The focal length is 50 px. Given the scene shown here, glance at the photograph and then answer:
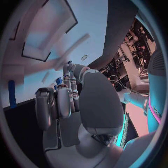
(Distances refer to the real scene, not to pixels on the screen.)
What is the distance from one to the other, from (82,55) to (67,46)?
2.53 inches

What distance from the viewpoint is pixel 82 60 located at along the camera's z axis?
0.16 meters

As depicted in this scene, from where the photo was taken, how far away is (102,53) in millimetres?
198

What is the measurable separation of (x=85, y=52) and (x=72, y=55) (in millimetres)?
45

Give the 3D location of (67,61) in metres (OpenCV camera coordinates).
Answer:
(-0.043, -0.049, 0.121)

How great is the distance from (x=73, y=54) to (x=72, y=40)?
3.8 cm

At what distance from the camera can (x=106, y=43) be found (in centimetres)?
14.0

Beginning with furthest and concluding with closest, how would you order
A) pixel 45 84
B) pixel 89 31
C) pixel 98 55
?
pixel 98 55, pixel 45 84, pixel 89 31

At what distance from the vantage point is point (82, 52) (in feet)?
0.40

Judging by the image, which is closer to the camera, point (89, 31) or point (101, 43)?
point (89, 31)

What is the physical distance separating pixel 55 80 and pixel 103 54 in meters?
0.25

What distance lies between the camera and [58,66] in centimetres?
11.8

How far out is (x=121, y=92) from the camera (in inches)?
14.18

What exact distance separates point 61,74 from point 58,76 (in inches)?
0.55

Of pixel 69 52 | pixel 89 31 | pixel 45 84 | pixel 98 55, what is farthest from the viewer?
pixel 98 55

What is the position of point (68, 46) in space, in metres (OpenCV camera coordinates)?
(-0.030, -0.061, 0.082)

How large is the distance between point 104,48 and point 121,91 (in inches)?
15.82

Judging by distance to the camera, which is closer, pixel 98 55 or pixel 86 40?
pixel 86 40

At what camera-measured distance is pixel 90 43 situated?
107 millimetres

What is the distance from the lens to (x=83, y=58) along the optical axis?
151 millimetres

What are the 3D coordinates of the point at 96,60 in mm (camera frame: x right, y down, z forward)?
(79, -107, 246)

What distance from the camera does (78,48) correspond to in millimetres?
101
